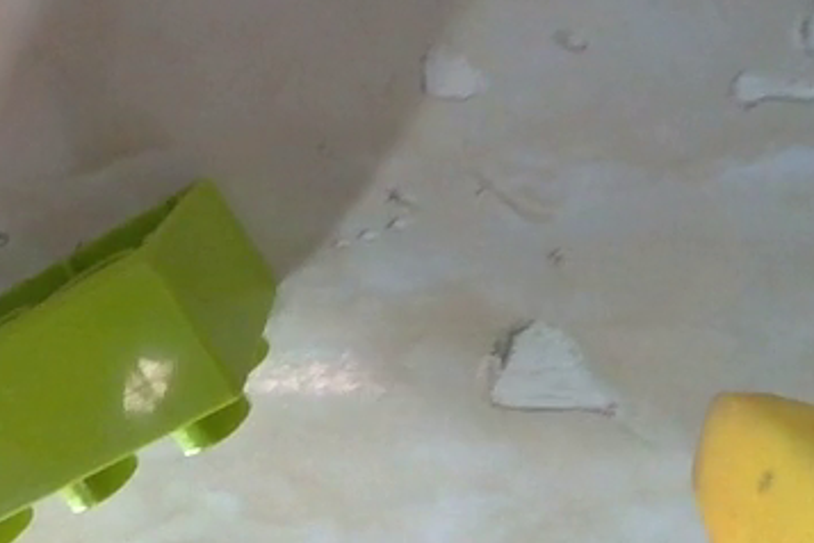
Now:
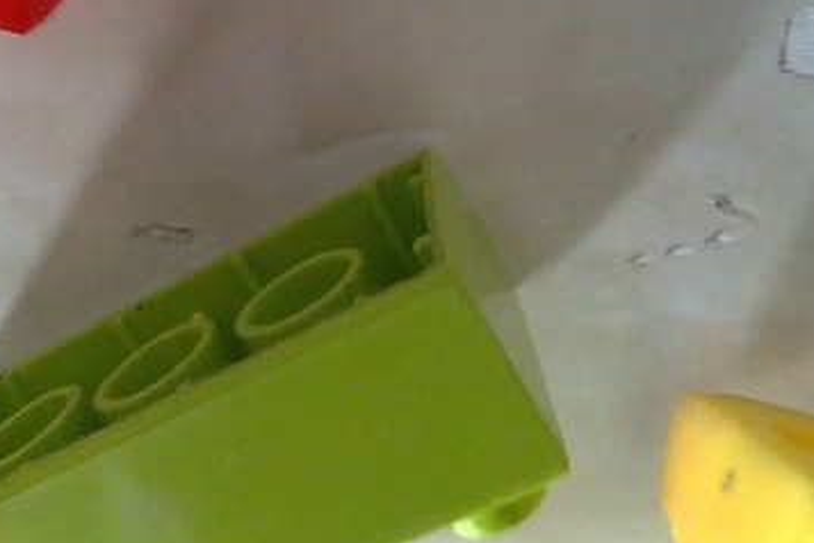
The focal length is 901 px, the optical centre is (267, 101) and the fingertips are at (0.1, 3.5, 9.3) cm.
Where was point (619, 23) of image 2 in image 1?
[303, 63]
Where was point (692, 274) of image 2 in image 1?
[378, 254]
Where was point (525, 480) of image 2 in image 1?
[211, 401]
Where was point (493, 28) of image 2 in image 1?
[213, 71]
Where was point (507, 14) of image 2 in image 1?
[221, 60]
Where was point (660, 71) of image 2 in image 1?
[336, 98]
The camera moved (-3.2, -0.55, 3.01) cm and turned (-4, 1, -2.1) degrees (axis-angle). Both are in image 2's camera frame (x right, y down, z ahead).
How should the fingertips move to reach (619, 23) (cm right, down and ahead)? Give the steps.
Match in image 1: (303, 63)
Lens distortion: small
Without the rotation = (303, 63) rotated by (4, -1, 2.1) degrees = (290, 1)
Disparity in x = 290 − 619 = -329 px
Pixels from centre = 290 − 267 = 23 px
Depth = (focal length × move right − pixels from centre × move ahead) / disparity = (901 × (-3.2) − 23 × 3.01) / (-329) = (-2883.2 − 69.23) / (-329) = -2952.43 / (-329) = 9.0 cm
Right of the camera = (x − centre x) × depth / focal length = (619 − 267) × 9.0 / 901 = 3.5 cm
Down from the camera = (y − centre y) × depth / focal length = (23 − 101) × 9.0 / 901 = -0.8 cm
From the fingertips = (right, down, depth) − fingertips = (3.5, -0.8, 9.0) − (0.1, 3.5, 9.3) = (3.4, -4.3, -0.3) cm
Between the fingers? no
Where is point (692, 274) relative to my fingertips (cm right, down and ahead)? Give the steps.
Match in image 1: (378, 254)
Lens distortion: small
Without the rotation = (378, 254) rotated by (4, -1, 2.1) degrees = (357, 193)
Disparity in x = 357 − 692 = -335 px
Pixels from centre = 357 − 267 = 90 px
Depth = (focal length × move right − pixels from centre × move ahead) / disparity = (901 × (-3.2) − 90 × 3.01) / (-335) = (-2883.2 − 270.9) / (-335) = -3154.1 / (-335) = 9.4 cm
Right of the camera = (x − centre x) × depth / focal length = (692 − 267) × 9.4 / 901 = 4.4 cm
Down from the camera = (y − centre y) × depth / focal length = (274 − 101) × 9.4 / 901 = 1.8 cm
From the fingertips = (right, down, depth) − fingertips = (4.4, 1.8, 9.4) − (0.1, 3.5, 9.3) = (4.3, -1.7, 0.1) cm
Between the fingers? maybe
